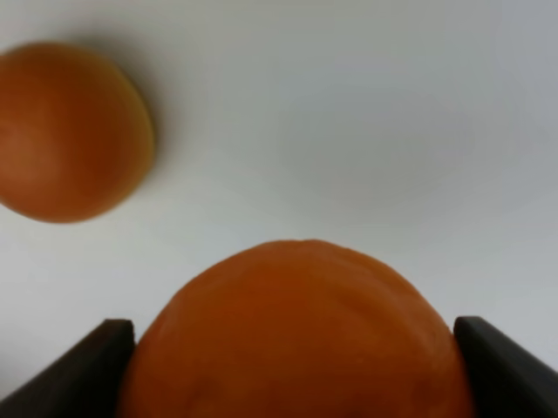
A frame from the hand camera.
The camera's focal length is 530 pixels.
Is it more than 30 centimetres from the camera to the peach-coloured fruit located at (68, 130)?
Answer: no
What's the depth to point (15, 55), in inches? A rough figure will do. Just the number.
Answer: 8
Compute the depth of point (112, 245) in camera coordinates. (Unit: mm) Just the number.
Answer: 260
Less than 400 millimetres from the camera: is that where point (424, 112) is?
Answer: yes
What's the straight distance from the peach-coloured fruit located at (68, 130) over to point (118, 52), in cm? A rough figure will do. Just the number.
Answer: 6
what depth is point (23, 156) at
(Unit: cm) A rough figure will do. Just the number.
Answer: 19
